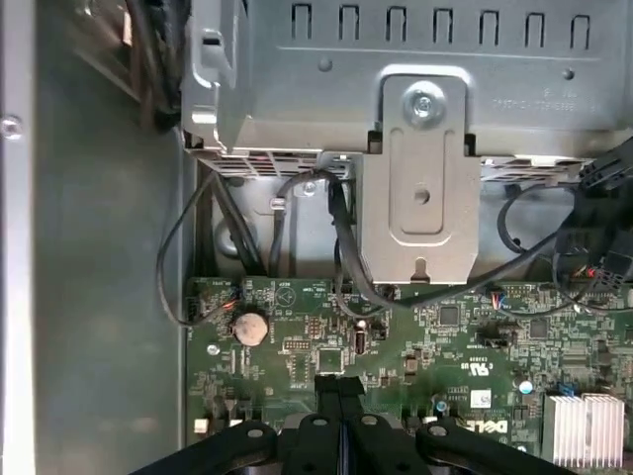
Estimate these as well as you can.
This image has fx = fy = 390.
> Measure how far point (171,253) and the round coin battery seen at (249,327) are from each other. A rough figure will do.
64 millimetres
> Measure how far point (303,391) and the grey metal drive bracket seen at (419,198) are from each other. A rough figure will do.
151 millimetres
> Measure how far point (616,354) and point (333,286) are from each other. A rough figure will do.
191 millimetres
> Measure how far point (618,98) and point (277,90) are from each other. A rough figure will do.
144 millimetres
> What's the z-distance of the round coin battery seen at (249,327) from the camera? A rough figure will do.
239 millimetres
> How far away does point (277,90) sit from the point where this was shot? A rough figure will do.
159 millimetres
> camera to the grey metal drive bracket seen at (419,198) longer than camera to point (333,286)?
No
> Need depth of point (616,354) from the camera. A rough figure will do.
253 millimetres
